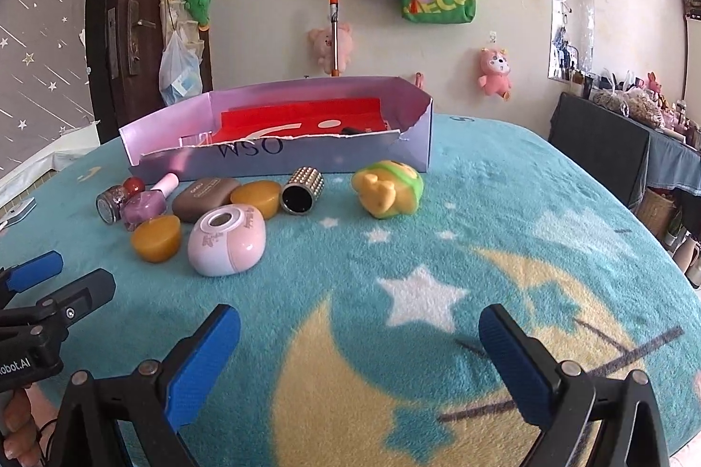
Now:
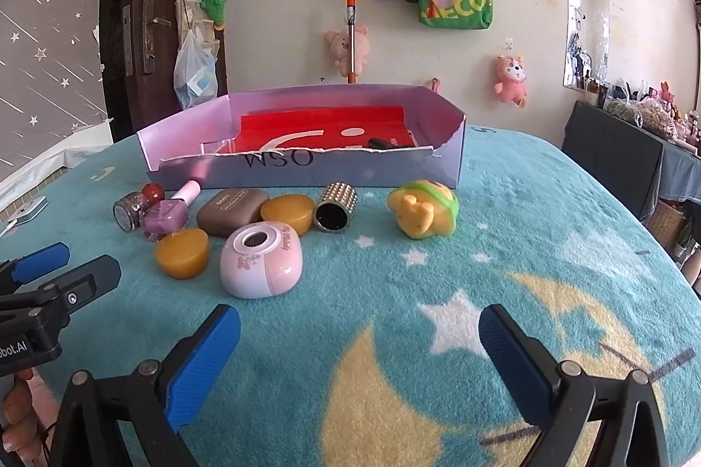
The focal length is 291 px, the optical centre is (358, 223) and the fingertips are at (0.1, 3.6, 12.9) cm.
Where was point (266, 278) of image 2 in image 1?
[228, 254]
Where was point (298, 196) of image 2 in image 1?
[268, 182]
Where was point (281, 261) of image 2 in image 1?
[243, 238]
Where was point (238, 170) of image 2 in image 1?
[213, 161]
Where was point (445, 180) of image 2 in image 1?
[414, 163]
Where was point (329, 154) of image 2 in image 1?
[298, 142]
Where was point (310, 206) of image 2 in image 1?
[277, 190]
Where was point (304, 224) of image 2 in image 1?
[271, 207]
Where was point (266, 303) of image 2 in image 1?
[230, 280]
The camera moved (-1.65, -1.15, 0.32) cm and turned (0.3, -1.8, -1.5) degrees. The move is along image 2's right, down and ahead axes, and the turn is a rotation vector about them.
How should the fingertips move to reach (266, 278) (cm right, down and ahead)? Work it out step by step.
In image 1: (228, 254)
Lens distortion: too large to triangulate
Depth ≈ 13.0 cm
Right of the camera ≈ -4.3 cm
Down from the camera ≈ 2.6 cm
Offset = (right, down, depth) - fingertips = (-4.3, 2.6, 13.0) - (0.1, 3.6, 12.9) = (-4.4, -1.0, 0.1) cm
Between the fingers? maybe
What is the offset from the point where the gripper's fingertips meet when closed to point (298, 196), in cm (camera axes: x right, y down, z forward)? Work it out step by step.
In image 1: (268, 182)
Lens distortion: too large to triangulate
Depth ≈ 20.0 cm
Right of the camera = (x - centre x) × depth / focal length = (298 - 358) × 20.0 / 291 = -4.1 cm
Down from the camera = (y - centre y) × depth / focal length = (196 - 223) × 20.0 / 291 = -1.9 cm
Offset = (right, down, depth) - fingertips = (-4.1, -1.9, 20.0) - (0.1, 3.6, 12.9) = (-4.2, -5.5, 7.1) cm
Between the fingers? no
